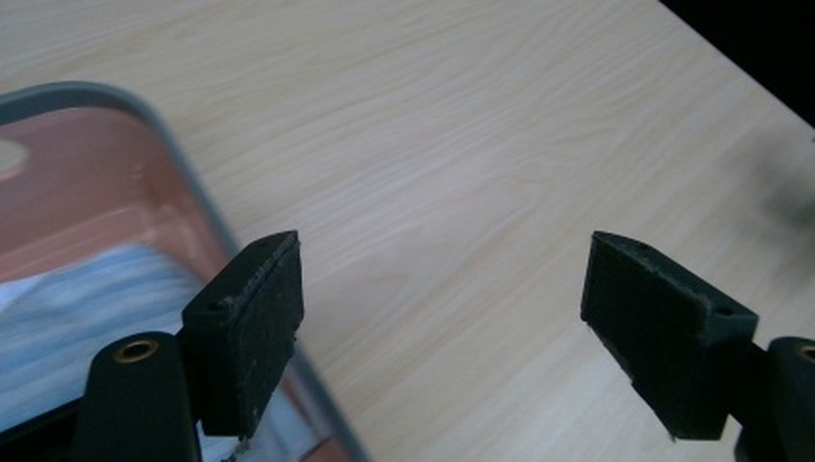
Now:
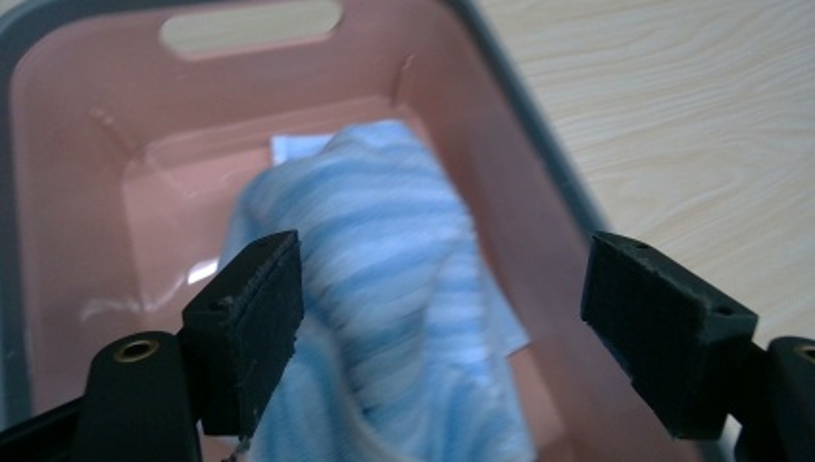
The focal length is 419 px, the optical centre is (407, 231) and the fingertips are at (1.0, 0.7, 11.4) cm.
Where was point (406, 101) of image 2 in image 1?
[167, 200]
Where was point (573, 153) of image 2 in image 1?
[365, 211]
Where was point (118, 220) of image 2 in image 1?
out of view
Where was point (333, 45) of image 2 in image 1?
[34, 175]
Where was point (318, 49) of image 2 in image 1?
[17, 182]
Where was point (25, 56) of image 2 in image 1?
out of view
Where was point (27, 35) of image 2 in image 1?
out of view
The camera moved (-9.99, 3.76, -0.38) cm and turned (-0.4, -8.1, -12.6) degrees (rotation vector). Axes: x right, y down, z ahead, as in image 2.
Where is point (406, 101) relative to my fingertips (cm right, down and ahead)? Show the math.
In image 1: (167, 200)
Lens distortion: small
With the camera's turn undone = (167, 200) rotated by (0.4, 8.1, 12.6) degrees = (251, 157)
Disparity in x = 251 - 406 = -155 px
Pixels from centre = 251 - 407 = -156 px
Depth = (focal length * move right - pixels from centre * move ahead) / disparity = (419 * (-9.99) - (-156) * (-0.38)) / (-155) = (-4185.81 - 59.28) / (-155) = -4245.09 / (-155) = 27.4 cm
Right of the camera = (x - centre x) * depth / focal length = (406 - 407) * 27.4 / 419 = -0.1 cm
Down from the camera = (y - centre y) * depth / focal length = (101 - 231) * 27.4 / 419 = -8.5 cm
From the fingertips = (right, down, depth) - fingertips = (-0.1, -8.5, 27.4) - (1.0, 0.7, 11.4) = (-1.1, -9.2, 16.0) cm
Between the fingers? no
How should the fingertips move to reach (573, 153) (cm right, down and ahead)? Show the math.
In image 1: (365, 211)
Lens distortion: small
With the camera's turn undone = (365, 211) rotated by (0.4, 8.1, 12.6) degrees = (430, 206)
Disparity in x = 430 - 573 = -143 px
Pixels from centre = 430 - 407 = 23 px
Depth = (focal length * move right - pixels from centre * move ahead) / disparity = (419 * (-9.99) - 23 * (-0.38)) / (-143) = (-4185.81 - (-8.74)) / (-143) = -4177.07 / (-143) = 29.2 cm
Right of the camera = (x - centre x) * depth / focal length = (573 - 407) * 29.2 / 419 = 11.6 cm
Down from the camera = (y - centre y) * depth / focal length = (153 - 231) * 29.2 / 419 = -5.4 cm
From the fingertips = (right, down, depth) - fingertips = (11.6, -5.4, 29.2) - (1.0, 0.7, 11.4) = (10.6, -6.1, 17.8) cm
Between the fingers? no
